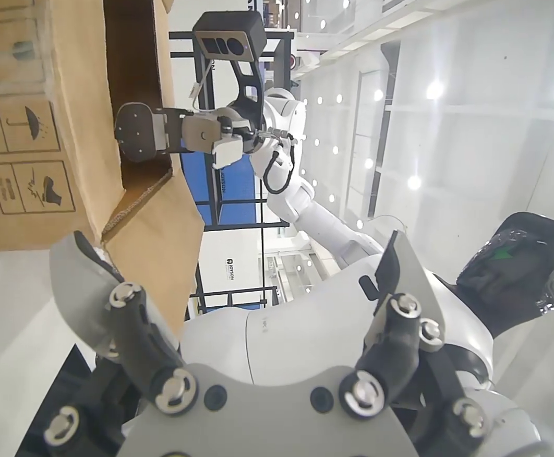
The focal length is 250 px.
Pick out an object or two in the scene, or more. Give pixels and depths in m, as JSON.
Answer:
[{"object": "box", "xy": [11, 73], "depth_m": 0.121}]

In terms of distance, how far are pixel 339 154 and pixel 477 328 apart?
21.492 ft

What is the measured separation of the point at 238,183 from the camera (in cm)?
331.6

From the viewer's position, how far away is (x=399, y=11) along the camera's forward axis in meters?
4.126

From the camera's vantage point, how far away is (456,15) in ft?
12.780

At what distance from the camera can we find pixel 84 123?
5.90 inches

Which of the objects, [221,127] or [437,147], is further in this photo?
[437,147]

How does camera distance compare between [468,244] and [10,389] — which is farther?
[468,244]

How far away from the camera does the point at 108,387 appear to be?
0.072m

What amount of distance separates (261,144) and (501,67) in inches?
207.52

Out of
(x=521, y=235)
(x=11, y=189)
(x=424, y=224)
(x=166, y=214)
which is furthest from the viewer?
(x=424, y=224)

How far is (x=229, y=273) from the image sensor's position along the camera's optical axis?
377.0 centimetres

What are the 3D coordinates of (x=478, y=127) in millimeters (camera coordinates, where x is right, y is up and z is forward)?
(3308, 1650, 3971)

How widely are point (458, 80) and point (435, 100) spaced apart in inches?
17.91

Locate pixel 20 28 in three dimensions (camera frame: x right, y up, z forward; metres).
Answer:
(-0.139, 0.109, 0.113)

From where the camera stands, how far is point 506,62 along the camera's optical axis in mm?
3485

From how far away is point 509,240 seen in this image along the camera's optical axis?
1.656 feet

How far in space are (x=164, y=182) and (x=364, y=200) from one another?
616.0 cm
